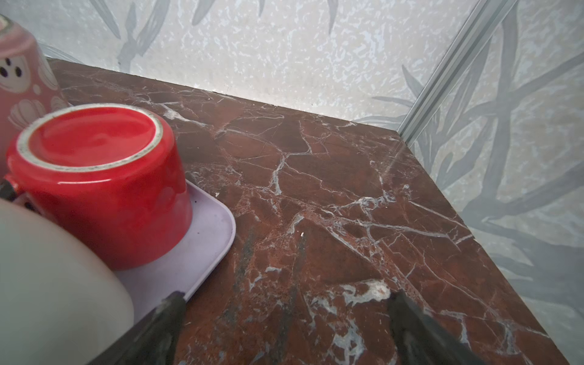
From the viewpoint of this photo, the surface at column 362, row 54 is 393 millimeters away.
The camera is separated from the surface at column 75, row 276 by 97 millimeters.
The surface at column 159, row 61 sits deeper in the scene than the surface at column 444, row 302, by 187 millimeters.
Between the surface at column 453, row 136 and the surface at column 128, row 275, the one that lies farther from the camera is the surface at column 453, row 136.
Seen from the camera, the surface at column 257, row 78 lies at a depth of 415 millimeters.
